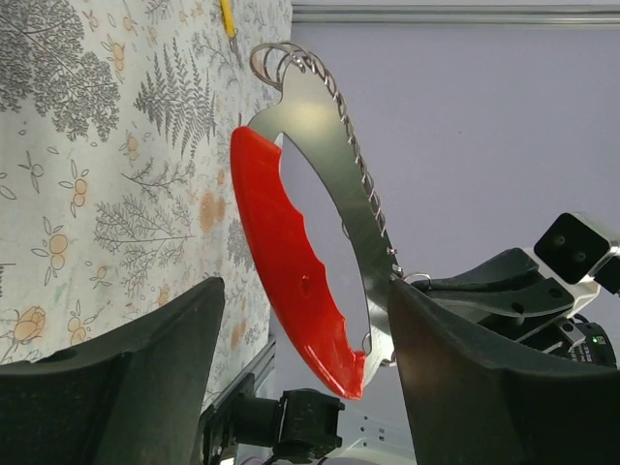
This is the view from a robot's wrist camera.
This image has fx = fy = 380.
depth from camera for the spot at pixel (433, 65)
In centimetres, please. 81.6 cm
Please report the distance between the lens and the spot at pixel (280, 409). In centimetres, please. 52.4 cm
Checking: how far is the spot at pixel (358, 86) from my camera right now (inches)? 32.8 in
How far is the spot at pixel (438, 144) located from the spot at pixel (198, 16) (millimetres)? 596 mm
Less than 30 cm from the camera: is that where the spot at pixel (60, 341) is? Yes
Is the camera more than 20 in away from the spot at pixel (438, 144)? Yes
